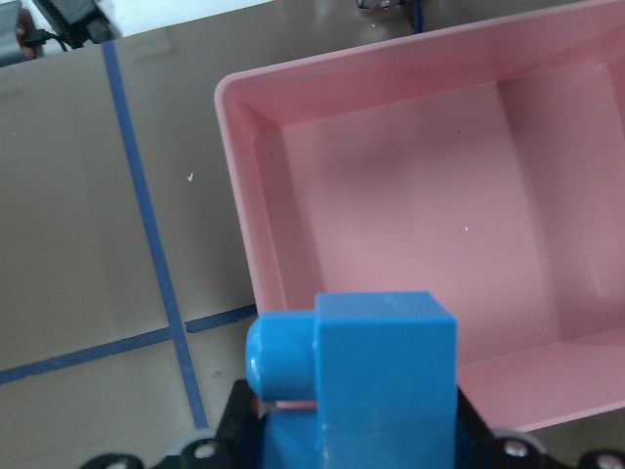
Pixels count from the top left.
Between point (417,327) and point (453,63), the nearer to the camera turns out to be point (417,327).
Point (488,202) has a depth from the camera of 34.1 cm.
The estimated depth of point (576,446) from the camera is 34.8 cm.
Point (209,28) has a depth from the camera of 33.6 cm.
